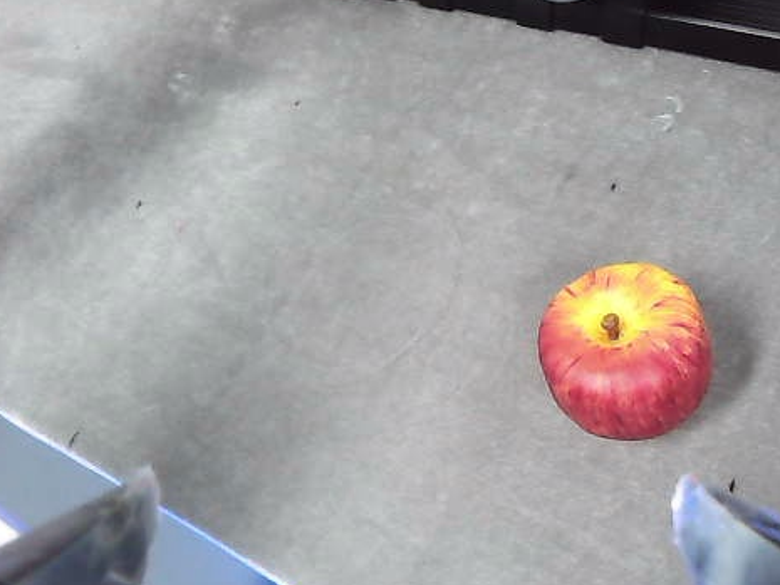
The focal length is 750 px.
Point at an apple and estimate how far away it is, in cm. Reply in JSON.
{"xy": [623, 332], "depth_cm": 30.2}
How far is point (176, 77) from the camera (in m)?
0.540
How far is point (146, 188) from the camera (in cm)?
50.4
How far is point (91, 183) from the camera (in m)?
0.521
